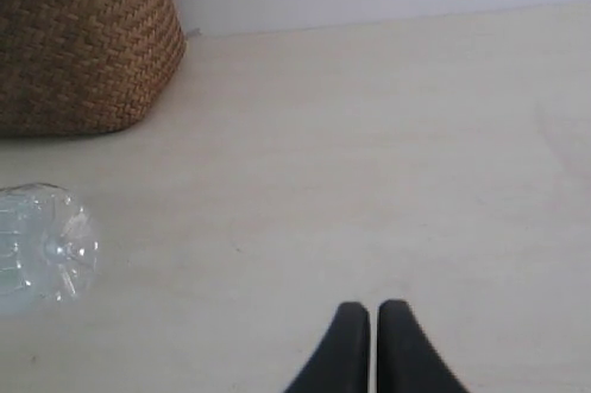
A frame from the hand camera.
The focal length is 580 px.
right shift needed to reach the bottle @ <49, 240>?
no
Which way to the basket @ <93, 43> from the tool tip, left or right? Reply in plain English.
To reach the basket @ <93, 43>, the hand has to go left.
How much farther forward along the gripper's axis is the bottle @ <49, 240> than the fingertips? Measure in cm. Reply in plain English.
The remaining forward travel before the fingers are even with the bottle @ <49, 240> is 25.2 cm.
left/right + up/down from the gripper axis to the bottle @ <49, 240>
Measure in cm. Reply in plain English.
Aligning the claw with the bottle @ <49, 240> in the gripper's own frame takes 21.3 cm to the left and 9.7 cm down.
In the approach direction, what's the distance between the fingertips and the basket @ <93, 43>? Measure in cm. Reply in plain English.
The approach depth from the fingertips to the basket @ <93, 43> is about 34.8 cm.
